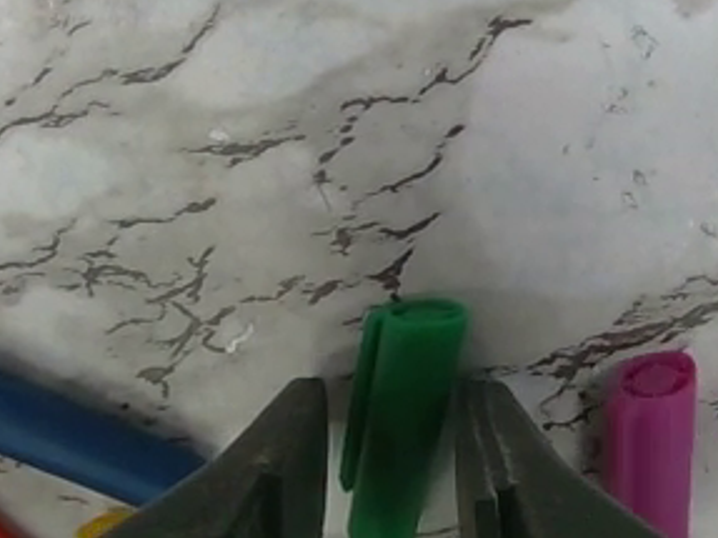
For this image, determine the depth of the spot at pixel 23,63. A rough figure will do. Say it as you would aloud.
Fourteen centimetres.
How far does the camera sit from the spot at pixel 198,316? A rough figure will do. Say it as you would aloud.
Fifteen centimetres.
What's the range from the camera to the spot at pixel 676,176? A rough figure will do. Say it as you would aloud.
Thirteen centimetres.
Compute the norm of the vector from the spot at pixel 504,198 to the spot at pixel 261,336. A rough figure will do. Say it as you would aloud.
Four centimetres.
